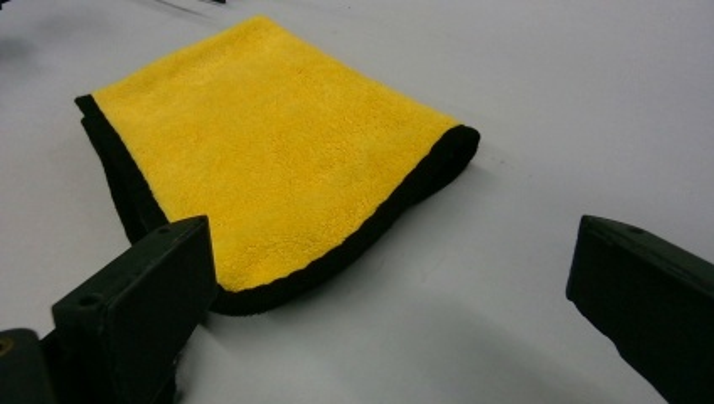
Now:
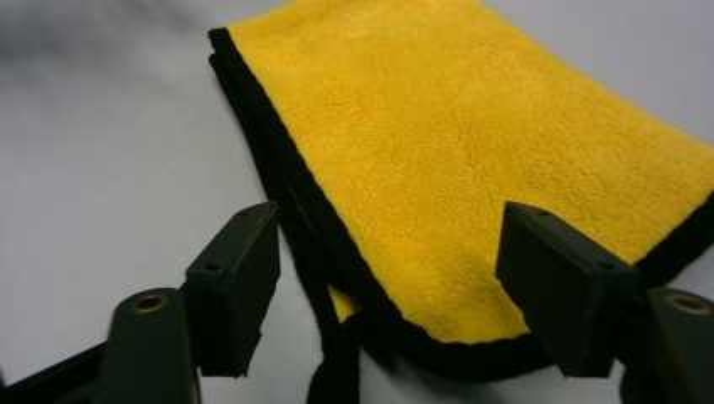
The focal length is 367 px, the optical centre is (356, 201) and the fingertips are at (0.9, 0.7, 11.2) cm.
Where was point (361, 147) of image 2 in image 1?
[195, 165]
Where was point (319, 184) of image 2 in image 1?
[156, 198]
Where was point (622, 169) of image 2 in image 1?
[386, 142]
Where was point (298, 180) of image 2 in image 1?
[140, 199]
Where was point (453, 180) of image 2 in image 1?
[263, 176]
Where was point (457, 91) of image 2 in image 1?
[274, 110]
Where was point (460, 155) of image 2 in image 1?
[271, 157]
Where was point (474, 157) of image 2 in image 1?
[281, 156]
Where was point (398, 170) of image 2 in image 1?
[222, 177]
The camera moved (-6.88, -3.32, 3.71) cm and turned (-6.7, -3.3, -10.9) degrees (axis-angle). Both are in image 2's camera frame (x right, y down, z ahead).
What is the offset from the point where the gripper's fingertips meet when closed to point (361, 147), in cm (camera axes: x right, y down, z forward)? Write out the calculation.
In image 1: (195, 165)
Lens distortion: small
Without the rotation = (195, 165) rotated by (6.7, 3.3, 10.9) degrees = (230, 94)
Shift in x = 230 - 361 = -131 px
Pixels from centre = 230 - 356 = -126 px
Depth = (focal length * move right - pixels from centre * move ahead) / shift = (367 * (-6.88) - (-126) * 3.71) / (-131) = (-2524.96 - (-467.46)) / (-131) = -2057.5 / (-131) = 15.7 cm
Right of the camera = (x - centre x) * depth / focal length = (361 - 356) * 15.7 / 367 = 0.2 cm
Down from the camera = (y - centre y) * depth / focal length = (147 - 201) * 15.7 / 367 = -2.3 cm
Offset = (right, down, depth) - fingertips = (0.2, -2.3, 15.7) - (0.9, 0.7, 11.2) = (-0.7, -3.0, 4.5) cm
Between the fingers? no
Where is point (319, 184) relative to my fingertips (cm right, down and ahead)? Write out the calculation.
In image 1: (156, 198)
Lens distortion: small
Without the rotation = (156, 198) rotated by (6.7, 3.3, 10.9) degrees = (188, 120)
Shift in x = 188 - 319 = -131 px
Pixels from centre = 188 - 356 = -168 px
Depth = (focal length * move right - pixels from centre * move ahead) / shift = (367 * (-6.88) - (-168) * 3.71) / (-131) = (-2524.96 - (-623.28)) / (-131) = -1901.68 / (-131) = 14.5 cm
Right of the camera = (x - centre x) * depth / focal length = (319 - 356) * 14.5 / 367 = -1.5 cm
Down from the camera = (y - centre y) * depth / focal length = (184 - 201) * 14.5 / 367 = -0.7 cm
Offset = (right, down, depth) - fingertips = (-1.5, -0.7, 14.5) - (0.9, 0.7, 11.2) = (-2.4, -1.4, 3.3) cm
Between the fingers? no
